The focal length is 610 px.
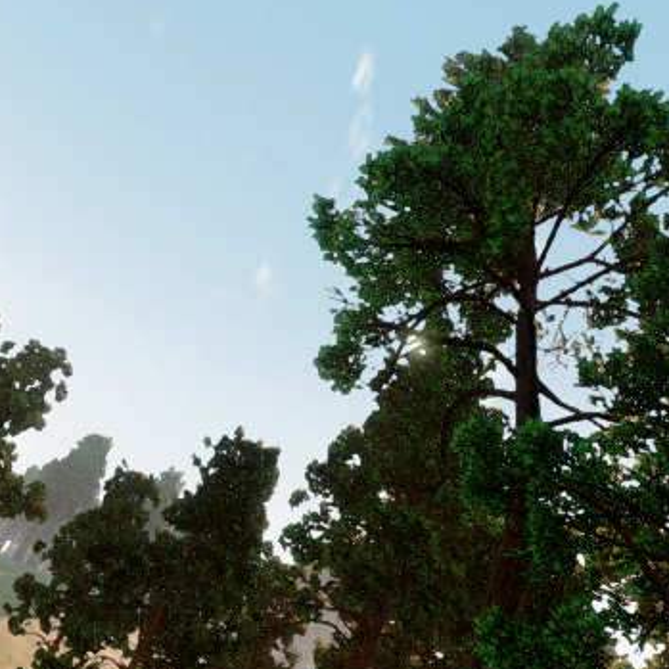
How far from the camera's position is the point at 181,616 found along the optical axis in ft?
95.8

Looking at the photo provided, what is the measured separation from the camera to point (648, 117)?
22445mm

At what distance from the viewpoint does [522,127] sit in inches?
1015

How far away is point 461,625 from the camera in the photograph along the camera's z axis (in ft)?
105

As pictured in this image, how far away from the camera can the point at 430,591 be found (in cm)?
2795

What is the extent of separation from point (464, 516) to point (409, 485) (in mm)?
3117

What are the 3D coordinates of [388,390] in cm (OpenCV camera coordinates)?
(327, 375, 4062)

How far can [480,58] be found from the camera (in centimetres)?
3384

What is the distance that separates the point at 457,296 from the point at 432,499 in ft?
34.7

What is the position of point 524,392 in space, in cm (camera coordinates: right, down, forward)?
(747, 241, 2588)

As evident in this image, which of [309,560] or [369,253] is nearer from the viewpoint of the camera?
[369,253]

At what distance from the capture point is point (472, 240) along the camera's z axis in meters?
28.5

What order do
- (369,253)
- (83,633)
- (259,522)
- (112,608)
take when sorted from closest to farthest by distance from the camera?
1. (369,253)
2. (83,633)
3. (112,608)
4. (259,522)

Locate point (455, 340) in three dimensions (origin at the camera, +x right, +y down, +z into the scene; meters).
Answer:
(4.65, 0.31, 25.29)

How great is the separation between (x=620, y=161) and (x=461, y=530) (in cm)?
1957

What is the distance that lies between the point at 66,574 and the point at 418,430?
24.6 m

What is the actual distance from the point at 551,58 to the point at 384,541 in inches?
963

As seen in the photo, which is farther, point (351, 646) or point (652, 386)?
point (351, 646)

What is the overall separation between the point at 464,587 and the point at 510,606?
10258mm

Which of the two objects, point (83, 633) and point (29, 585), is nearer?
point (83, 633)

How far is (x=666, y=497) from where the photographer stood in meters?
18.3

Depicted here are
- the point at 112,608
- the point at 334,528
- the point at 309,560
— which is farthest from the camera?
the point at 334,528

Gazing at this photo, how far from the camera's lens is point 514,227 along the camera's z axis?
79.9ft
